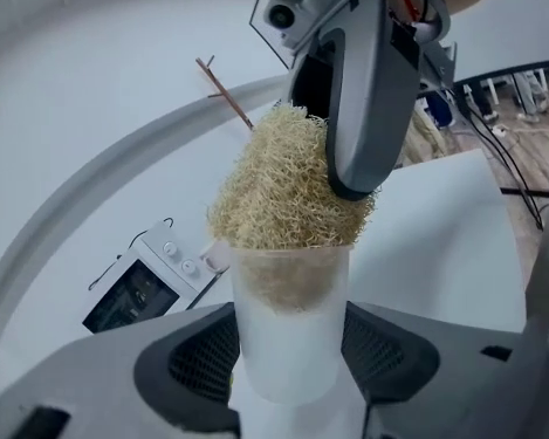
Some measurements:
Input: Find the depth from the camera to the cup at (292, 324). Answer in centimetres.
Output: 6.9 centimetres
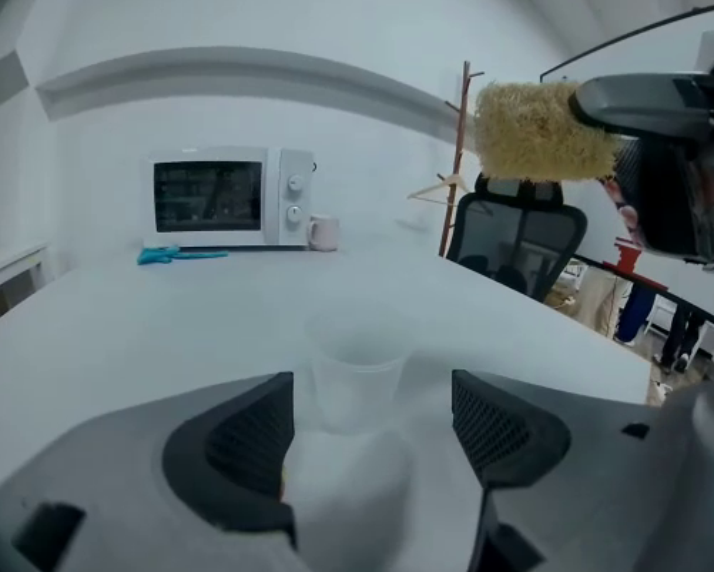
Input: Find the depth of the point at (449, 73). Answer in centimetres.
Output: 74.0 centimetres
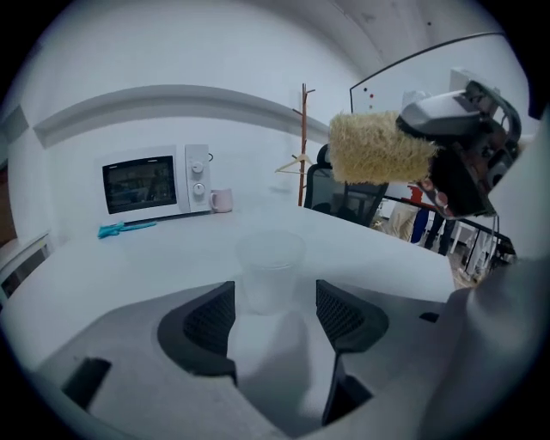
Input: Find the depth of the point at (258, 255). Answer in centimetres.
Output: 23.2 centimetres
